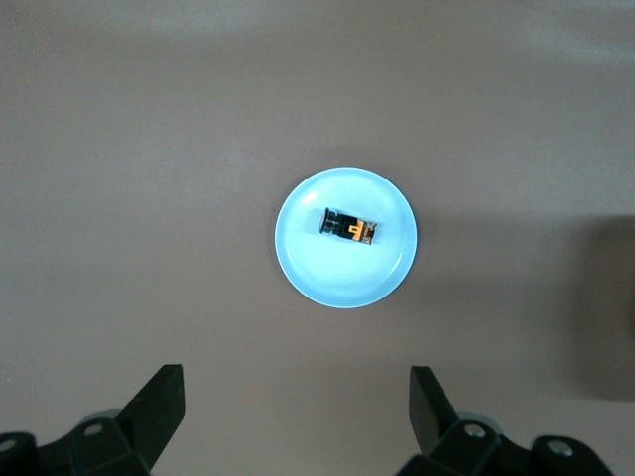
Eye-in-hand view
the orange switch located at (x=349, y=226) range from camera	0.483 metres
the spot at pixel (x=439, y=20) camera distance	0.488 metres
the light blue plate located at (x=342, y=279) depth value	0.526 metres
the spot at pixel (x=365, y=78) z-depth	0.499 metres
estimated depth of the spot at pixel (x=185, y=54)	0.505 metres
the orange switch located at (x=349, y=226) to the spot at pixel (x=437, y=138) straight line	0.167 metres
